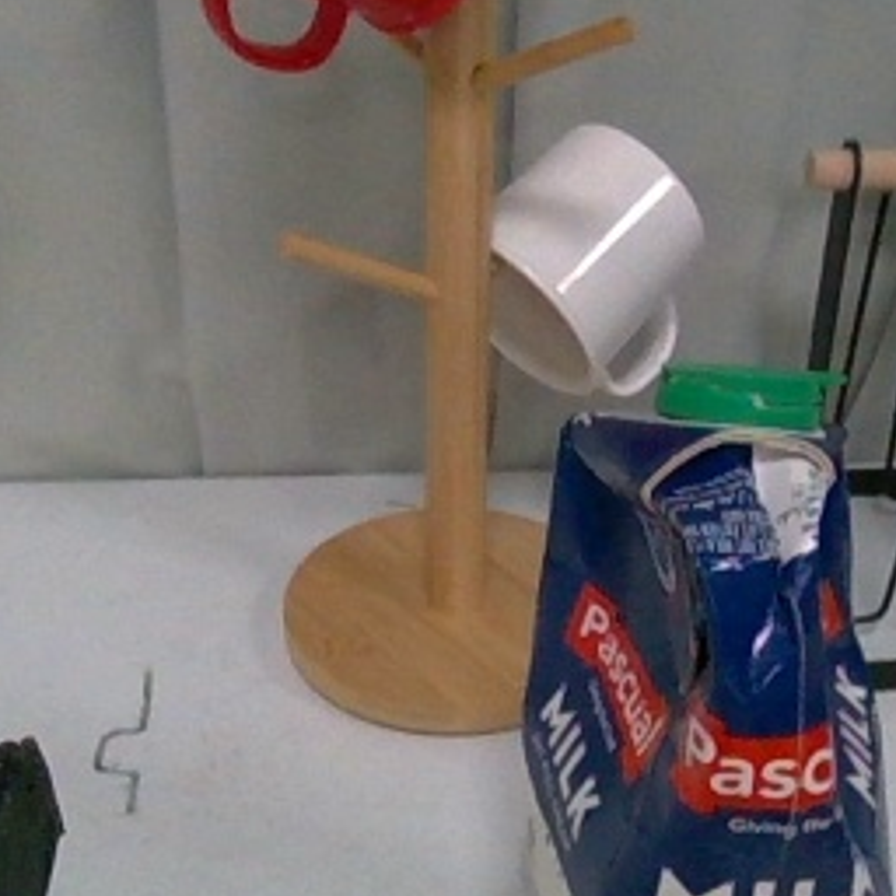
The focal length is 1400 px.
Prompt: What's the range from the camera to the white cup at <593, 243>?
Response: 451 mm

